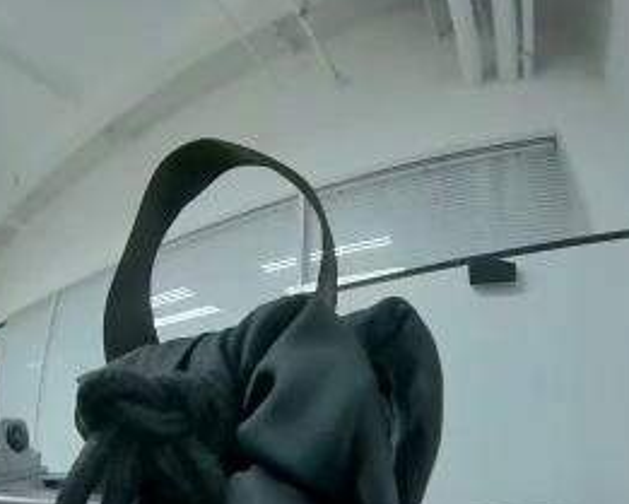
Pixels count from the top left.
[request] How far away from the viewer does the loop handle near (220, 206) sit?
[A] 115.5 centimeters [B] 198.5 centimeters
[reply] [B]
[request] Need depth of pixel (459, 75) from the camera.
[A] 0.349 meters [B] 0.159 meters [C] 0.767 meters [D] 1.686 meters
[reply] [D]
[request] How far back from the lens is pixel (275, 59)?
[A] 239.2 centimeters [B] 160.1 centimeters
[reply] [A]
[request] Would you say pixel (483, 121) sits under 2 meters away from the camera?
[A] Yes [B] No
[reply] [A]
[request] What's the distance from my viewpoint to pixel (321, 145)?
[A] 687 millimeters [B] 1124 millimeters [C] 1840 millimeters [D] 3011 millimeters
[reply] [C]
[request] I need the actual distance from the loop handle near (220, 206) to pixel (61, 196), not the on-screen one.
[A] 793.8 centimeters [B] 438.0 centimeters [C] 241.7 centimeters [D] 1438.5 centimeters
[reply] [C]
